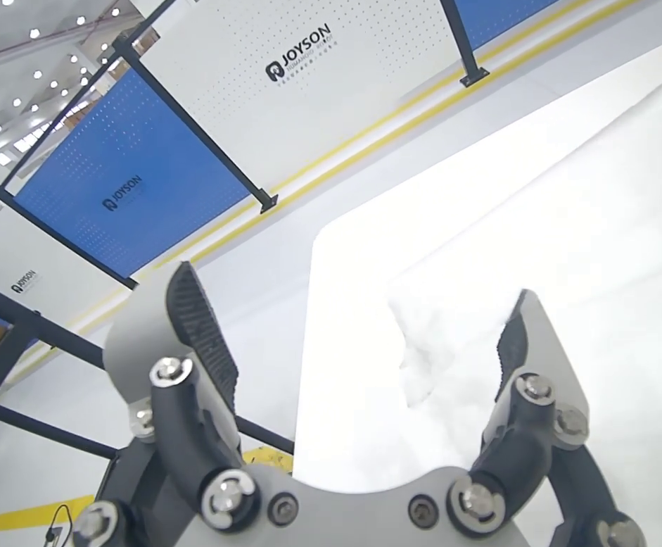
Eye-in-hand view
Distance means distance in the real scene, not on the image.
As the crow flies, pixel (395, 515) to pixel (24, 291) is 366.8 centimeters.
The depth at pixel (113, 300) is 284.0 centimeters.
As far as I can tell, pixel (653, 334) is 15.7 centimeters from the camera.
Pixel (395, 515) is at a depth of 6.0 centimeters.
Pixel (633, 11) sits 132.5 centimeters from the camera.
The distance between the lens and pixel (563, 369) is 8.9 centimeters.
